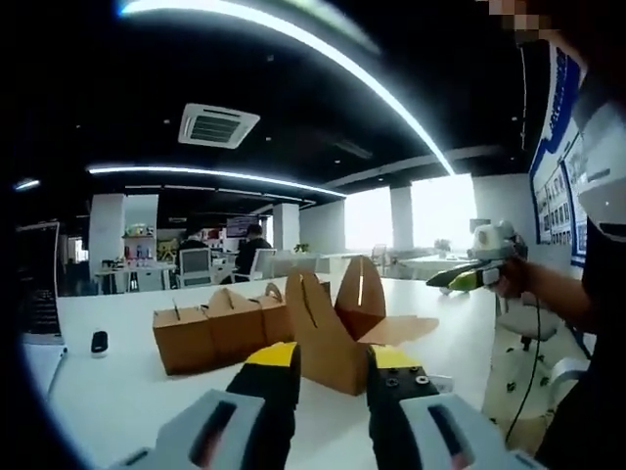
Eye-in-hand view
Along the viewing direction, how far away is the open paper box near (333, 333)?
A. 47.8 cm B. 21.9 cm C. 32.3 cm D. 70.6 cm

B

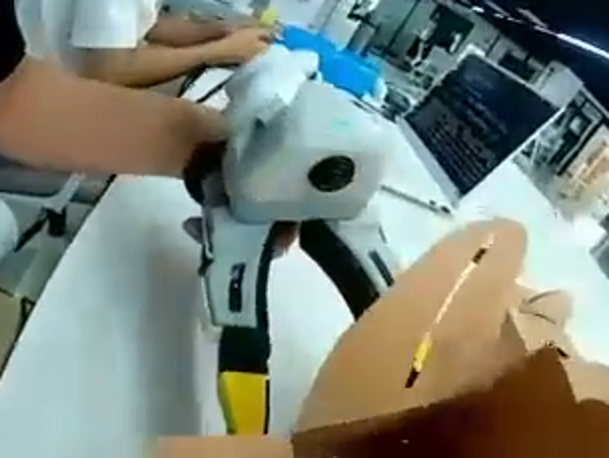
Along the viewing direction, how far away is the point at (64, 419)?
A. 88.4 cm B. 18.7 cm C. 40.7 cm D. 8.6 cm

B

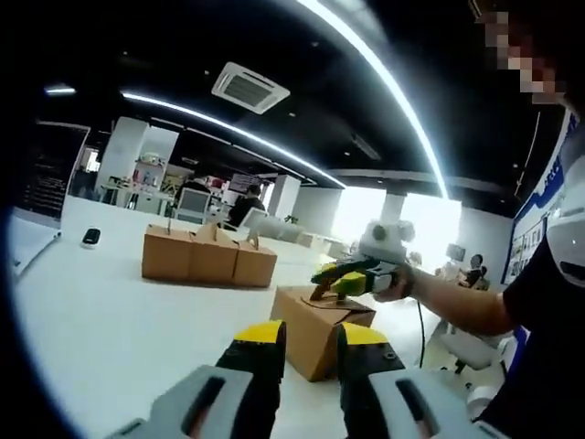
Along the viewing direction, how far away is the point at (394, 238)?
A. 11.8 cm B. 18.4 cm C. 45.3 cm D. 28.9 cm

D

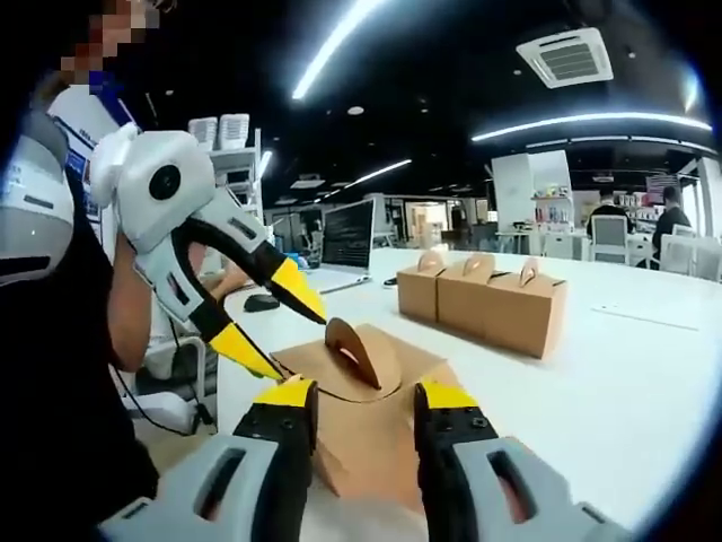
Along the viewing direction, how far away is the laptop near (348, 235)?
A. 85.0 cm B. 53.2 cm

A

